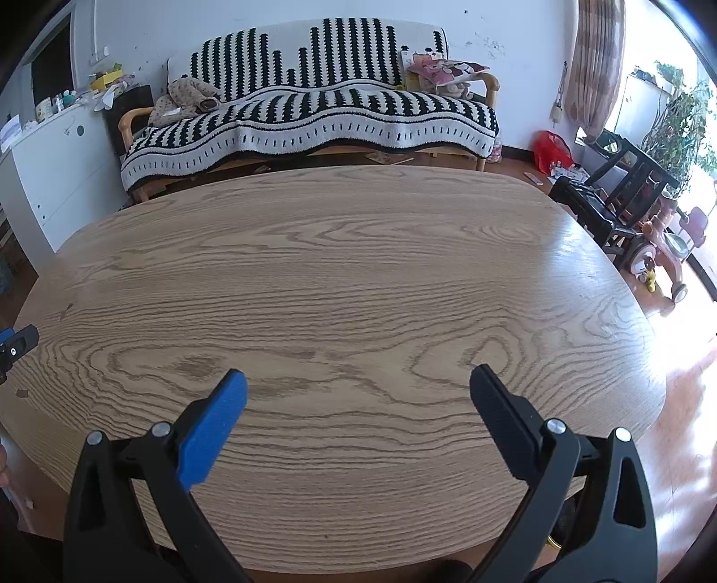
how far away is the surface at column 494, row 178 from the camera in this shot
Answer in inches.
Approximately 18.0 inches.

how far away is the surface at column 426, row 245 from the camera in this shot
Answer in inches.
Approximately 12.3 inches.

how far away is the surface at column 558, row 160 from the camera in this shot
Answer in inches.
Approximately 61.4 inches.

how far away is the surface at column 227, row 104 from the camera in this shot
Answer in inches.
Approximately 40.3 inches.

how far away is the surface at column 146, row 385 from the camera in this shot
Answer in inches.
Approximately 7.5 inches.

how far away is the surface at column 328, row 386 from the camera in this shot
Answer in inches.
Approximately 8.0 inches.

